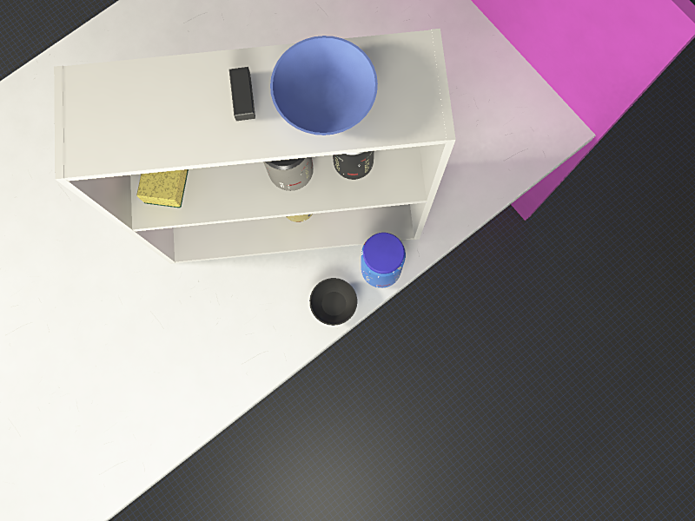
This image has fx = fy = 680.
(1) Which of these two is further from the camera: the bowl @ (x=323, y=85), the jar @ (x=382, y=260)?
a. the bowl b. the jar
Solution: b
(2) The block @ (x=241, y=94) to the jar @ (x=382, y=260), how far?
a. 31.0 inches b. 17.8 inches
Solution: b
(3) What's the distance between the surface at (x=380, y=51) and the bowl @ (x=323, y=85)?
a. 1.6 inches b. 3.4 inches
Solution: b
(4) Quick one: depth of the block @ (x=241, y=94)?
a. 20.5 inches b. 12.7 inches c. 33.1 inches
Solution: c
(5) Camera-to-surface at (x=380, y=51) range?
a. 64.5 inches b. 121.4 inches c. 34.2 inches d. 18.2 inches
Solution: c
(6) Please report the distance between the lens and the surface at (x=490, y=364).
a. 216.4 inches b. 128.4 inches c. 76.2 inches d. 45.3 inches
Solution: c
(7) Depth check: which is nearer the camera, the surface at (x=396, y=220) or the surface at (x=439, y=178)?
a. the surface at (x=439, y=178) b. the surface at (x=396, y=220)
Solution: a
